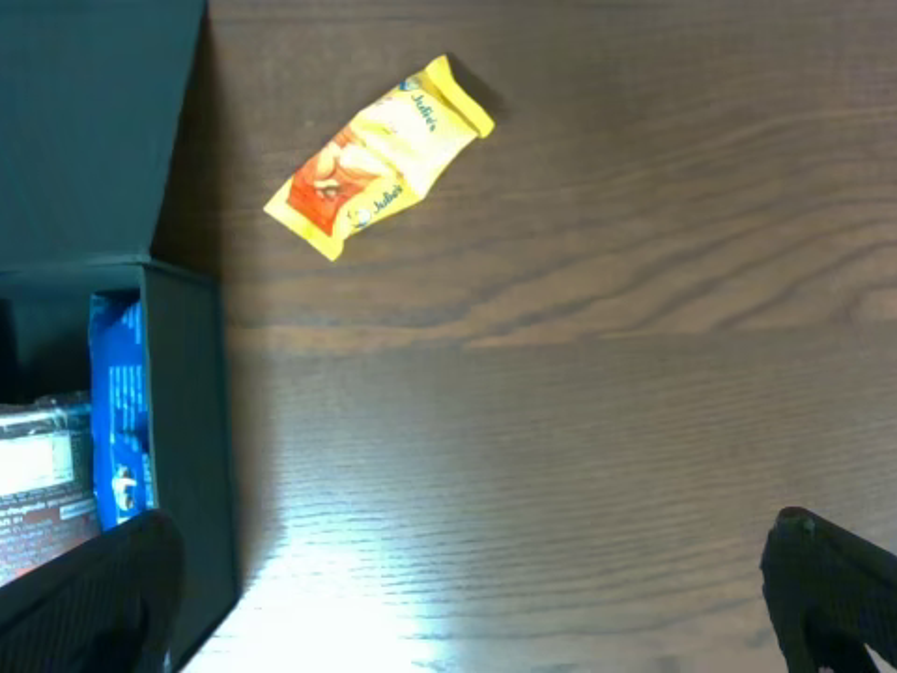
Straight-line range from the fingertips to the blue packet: 25.9 cm.
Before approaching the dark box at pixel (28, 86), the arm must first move 23.0 cm to the left and 5.8 cm up.
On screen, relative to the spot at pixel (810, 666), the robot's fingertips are higher.
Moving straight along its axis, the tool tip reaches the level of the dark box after 26.6 cm.
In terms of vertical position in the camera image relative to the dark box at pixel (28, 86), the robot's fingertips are further down.
